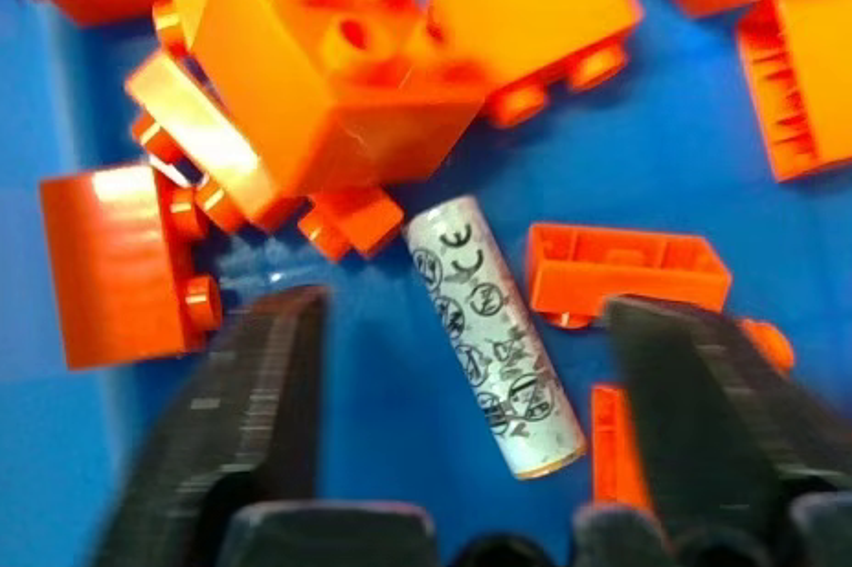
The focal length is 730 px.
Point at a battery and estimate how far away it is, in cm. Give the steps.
Location: (459, 265)
Edge pixels: (433, 207), (556, 470)
Size in pixels = sqrt((556 - 433)^2 + (470 - 207)^2) = 290 px
Actual size ≈ 5.0 cm
Distance from the camera = focal length * actual size / size in pixels = 730 * 5.0 / 290 = 12.6 cm
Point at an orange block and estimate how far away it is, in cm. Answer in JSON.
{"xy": [840, 98], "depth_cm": 12.5}
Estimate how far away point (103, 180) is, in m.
0.113
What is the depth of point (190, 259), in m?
0.123
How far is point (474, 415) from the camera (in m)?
0.133
